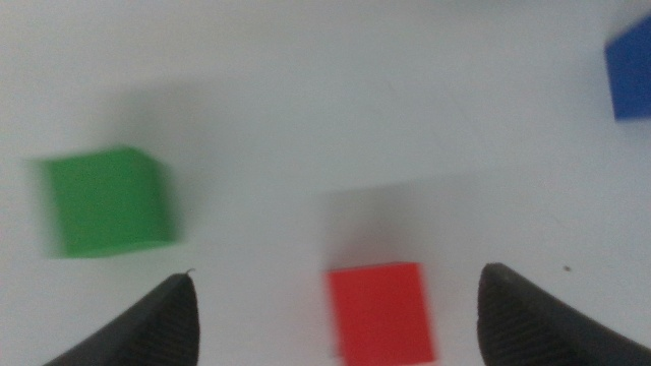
[INFO] the green cube located at (103, 201) lateral displacement from the jaws: 116 millimetres left
[INFO] Vertical end effector aim correction toward the red cube located at (381, 309) (wrist cam): down
[INFO] approach-axis distance from the fingertips to the green cube located at (103, 201): 114 millimetres
[INFO] the red cube located at (381, 309) offset left or right of the fingertips: 25 millimetres right
[INFO] end effector to the red cube located at (381, 309) axial: 95 millimetres
